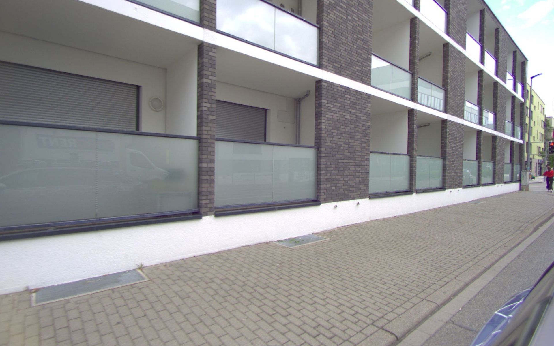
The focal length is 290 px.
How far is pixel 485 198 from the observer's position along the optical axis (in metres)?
13.3

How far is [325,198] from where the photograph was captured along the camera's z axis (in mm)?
6484

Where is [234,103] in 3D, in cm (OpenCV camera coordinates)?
(-97, -158, 712)

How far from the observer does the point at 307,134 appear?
26.2 feet

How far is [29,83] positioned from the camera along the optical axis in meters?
4.66

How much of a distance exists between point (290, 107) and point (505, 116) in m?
15.6

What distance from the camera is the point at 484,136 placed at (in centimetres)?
1420

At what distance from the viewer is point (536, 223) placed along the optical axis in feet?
25.7

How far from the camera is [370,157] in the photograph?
760cm

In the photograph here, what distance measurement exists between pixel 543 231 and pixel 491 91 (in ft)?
42.6

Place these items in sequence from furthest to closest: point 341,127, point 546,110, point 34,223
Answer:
point 546,110 → point 341,127 → point 34,223

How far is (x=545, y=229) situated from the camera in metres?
7.59

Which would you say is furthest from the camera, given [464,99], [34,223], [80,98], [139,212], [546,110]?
[546,110]

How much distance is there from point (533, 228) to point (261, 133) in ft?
24.5

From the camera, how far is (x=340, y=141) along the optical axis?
678 centimetres

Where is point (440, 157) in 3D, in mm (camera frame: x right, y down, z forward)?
(6356, -450, 10917)

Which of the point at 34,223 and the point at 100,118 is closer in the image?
the point at 34,223

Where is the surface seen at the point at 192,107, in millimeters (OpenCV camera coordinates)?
(-1385, -1015, 4902)

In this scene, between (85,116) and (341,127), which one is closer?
(85,116)

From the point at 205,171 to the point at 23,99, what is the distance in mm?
3124

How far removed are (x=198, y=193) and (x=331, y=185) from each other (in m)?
3.20

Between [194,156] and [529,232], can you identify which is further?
[529,232]

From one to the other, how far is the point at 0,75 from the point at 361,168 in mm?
7223
